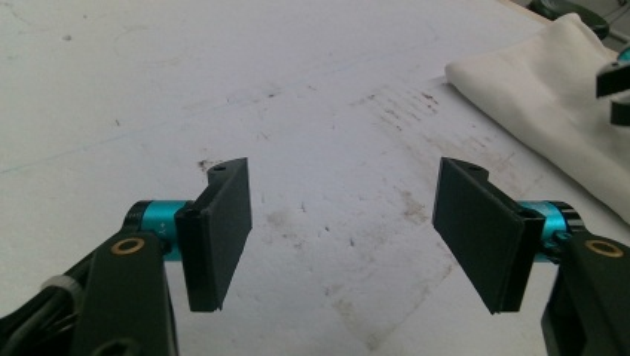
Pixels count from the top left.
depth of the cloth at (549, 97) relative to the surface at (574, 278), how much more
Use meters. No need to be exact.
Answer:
0.19 m
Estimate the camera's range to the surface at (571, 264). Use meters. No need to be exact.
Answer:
0.06 m
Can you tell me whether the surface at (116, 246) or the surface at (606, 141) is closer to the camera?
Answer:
The surface at (116, 246)
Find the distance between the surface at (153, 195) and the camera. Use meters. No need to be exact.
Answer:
0.16 m
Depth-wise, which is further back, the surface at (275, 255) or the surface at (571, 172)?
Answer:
The surface at (571, 172)
